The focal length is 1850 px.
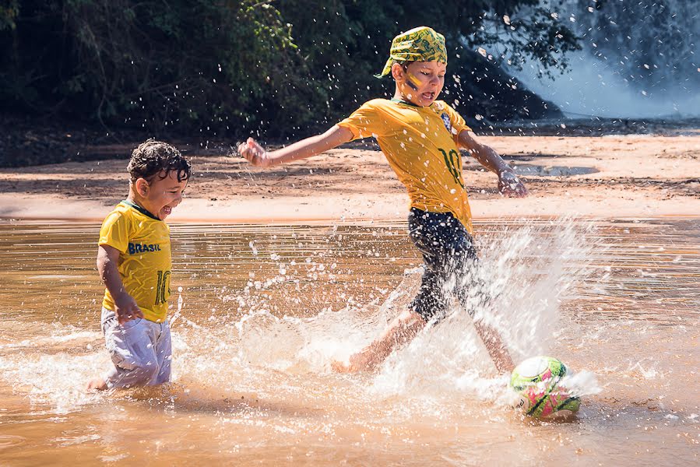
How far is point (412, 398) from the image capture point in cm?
853

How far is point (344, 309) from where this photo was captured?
11.9 m

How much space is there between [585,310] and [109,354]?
12.7ft

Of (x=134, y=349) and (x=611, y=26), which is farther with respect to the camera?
(x=611, y=26)

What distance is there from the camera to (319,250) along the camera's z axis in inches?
636

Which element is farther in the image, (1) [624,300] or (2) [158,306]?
(1) [624,300]

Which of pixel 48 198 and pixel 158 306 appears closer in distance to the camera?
pixel 158 306

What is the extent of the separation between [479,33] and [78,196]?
97.1ft

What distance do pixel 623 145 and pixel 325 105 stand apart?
7.40 meters

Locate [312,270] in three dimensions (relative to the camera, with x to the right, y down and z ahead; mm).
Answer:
(-291, 288, 14383)

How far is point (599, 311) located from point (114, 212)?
4.41 meters

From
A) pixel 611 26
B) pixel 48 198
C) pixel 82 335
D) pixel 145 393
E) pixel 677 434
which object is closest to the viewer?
pixel 677 434

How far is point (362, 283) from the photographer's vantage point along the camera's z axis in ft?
44.3

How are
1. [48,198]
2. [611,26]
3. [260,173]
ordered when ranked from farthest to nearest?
1. [611,26]
2. [260,173]
3. [48,198]

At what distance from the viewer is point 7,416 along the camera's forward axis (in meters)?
7.94

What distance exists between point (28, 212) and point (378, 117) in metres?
14.5

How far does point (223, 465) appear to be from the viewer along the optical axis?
264 inches

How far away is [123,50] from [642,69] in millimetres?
38667

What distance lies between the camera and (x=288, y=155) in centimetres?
874

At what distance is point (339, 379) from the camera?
9320 mm

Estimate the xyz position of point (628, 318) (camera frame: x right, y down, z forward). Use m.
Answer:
(1.71, 0.52, 11.37)

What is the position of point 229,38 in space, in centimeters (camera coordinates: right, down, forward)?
(-235, -380, 3603)

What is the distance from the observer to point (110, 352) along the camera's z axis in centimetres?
852
